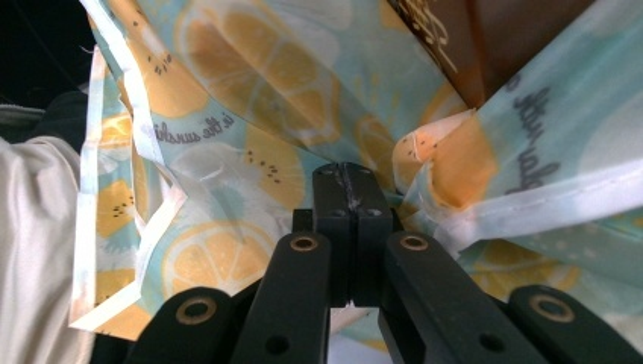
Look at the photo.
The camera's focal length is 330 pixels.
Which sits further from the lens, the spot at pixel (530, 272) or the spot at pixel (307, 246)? The spot at pixel (530, 272).
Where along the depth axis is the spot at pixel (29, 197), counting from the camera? Roughly 202 mm.
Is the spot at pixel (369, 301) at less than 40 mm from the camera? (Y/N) N.
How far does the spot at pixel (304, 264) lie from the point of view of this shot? Roughly 69 mm.
